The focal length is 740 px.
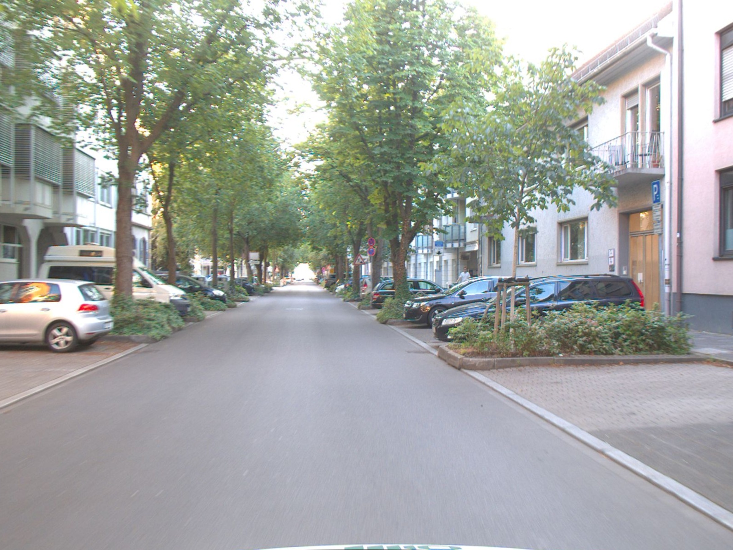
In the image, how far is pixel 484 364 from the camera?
12.7m

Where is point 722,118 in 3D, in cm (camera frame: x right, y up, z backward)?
(800, 335, -1664)

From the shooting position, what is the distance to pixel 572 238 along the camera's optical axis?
95.9ft

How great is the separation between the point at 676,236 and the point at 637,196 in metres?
2.45

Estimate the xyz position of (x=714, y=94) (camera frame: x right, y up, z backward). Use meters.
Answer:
(8.02, 3.96, -17.03)

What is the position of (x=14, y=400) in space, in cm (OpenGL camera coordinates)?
(-465, -158, -978)

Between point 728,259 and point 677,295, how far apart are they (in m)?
2.24

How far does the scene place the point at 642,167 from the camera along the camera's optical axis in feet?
64.0

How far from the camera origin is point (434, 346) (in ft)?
56.1

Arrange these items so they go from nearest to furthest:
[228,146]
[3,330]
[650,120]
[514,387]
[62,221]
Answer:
[514,387] < [3,330] < [650,120] < [228,146] < [62,221]

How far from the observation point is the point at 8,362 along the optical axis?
14.0 meters

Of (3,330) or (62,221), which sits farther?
(62,221)

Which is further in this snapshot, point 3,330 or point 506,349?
point 3,330

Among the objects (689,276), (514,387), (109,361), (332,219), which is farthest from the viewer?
(332,219)

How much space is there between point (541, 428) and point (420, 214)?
17.0m

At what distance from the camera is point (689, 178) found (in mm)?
18118

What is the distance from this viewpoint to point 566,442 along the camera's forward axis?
724cm

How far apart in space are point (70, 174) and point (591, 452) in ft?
89.4

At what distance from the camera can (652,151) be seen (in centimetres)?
1981

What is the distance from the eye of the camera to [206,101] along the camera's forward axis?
2098 centimetres

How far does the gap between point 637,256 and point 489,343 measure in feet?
30.0

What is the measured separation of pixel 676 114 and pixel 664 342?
7.41 metres
